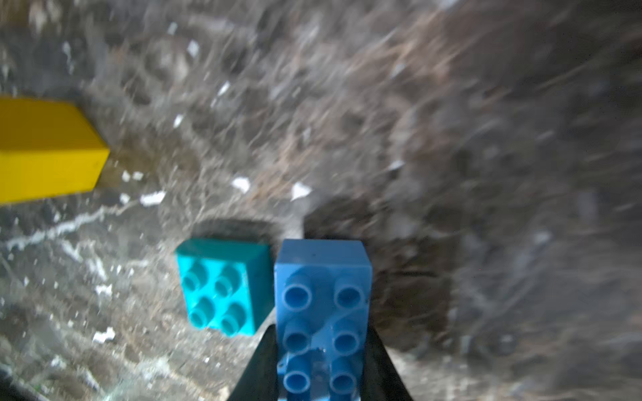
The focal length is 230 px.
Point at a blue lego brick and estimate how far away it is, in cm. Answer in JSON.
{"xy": [322, 270], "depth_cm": 7.2}
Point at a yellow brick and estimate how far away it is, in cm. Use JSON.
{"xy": [54, 152], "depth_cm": 10.3}
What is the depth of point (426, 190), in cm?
7.9
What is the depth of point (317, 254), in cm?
7.8
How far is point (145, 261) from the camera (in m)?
0.137
